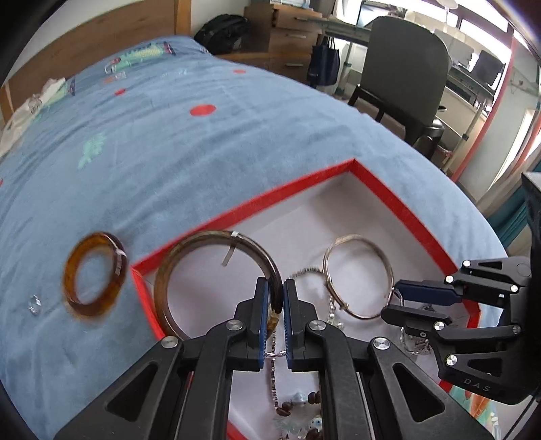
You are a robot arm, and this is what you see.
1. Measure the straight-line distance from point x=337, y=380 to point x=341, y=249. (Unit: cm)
about 12.6 centimetres
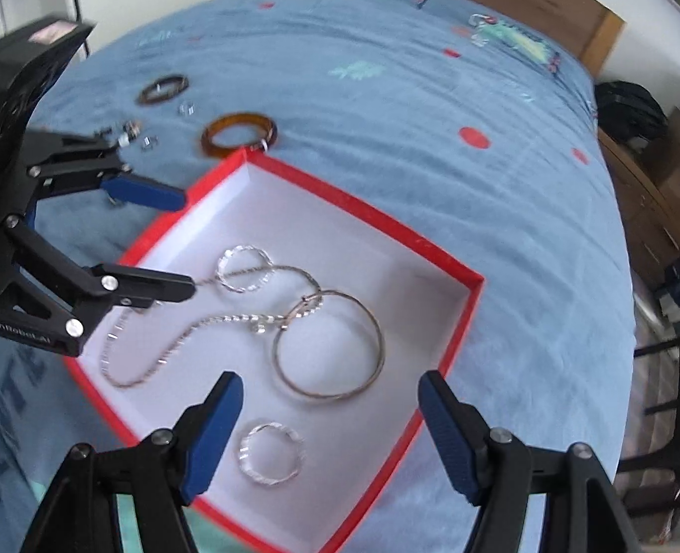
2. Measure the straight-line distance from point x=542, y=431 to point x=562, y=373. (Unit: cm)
about 5.4 centimetres
